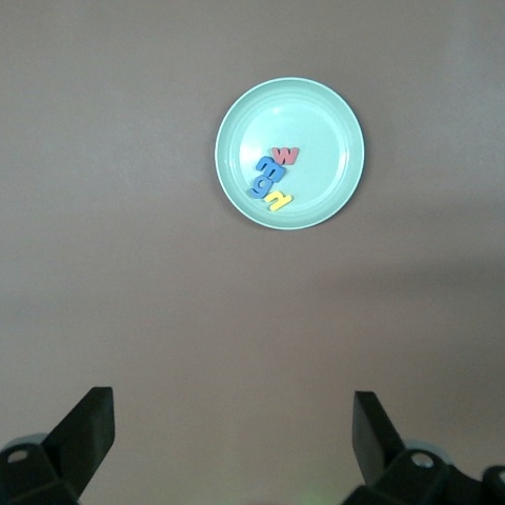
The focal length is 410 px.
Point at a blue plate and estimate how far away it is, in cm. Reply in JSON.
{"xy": [293, 113], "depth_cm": 55.3}
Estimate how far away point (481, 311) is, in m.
0.594
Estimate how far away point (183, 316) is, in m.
0.627
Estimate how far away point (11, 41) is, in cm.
56.8
